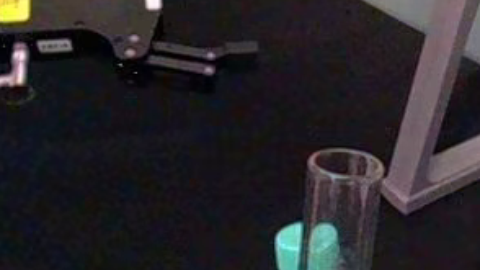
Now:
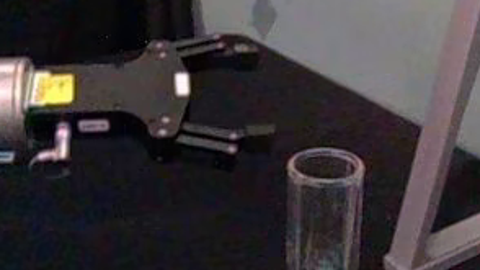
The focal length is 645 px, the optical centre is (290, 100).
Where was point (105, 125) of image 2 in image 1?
[67, 45]
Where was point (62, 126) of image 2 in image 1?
[19, 48]
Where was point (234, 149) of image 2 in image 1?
[211, 70]
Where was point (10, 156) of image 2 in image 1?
out of view
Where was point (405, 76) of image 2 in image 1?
out of view
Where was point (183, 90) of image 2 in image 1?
[154, 4]
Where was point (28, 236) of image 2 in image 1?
[3, 160]
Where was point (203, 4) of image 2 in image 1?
out of view
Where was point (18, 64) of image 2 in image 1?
out of view
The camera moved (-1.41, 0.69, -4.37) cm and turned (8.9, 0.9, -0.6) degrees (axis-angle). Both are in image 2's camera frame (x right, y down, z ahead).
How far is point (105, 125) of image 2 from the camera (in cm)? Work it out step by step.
Match in image 1: (67, 45)
Lens distortion: small
Without the rotation = (67, 45) rotated by (-8.9, -0.9, 0.6) degrees = (56, 143)
Disparity in x = 56 - 105 = -49 px
Pixels from centre = 56 - 290 = -234 px
Depth = (focal length * move right - pixels from centre * move ahead) / disparity = (645 * (-1.41) - (-234) * (-4.37)) / (-49) = (-909.45 - 1022.58) / (-49) = -1932.03 / (-49) = 39.4 cm
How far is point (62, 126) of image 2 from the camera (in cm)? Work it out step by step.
Match in image 1: (19, 48)
Lens distortion: small
Without the rotation = (19, 48) rotated by (-8.9, -0.9, 0.6) degrees = (7, 145)
Disparity in x = 7 - 62 = -55 px
Pixels from centre = 7 - 290 = -283 px
Depth = (focal length * move right - pixels from centre * move ahead) / disparity = (645 * (-1.41) - (-283) * (-4.37)) / (-55) = (-909.45 - 1236.71) / (-55) = -2146.16 / (-55) = 39.0 cm
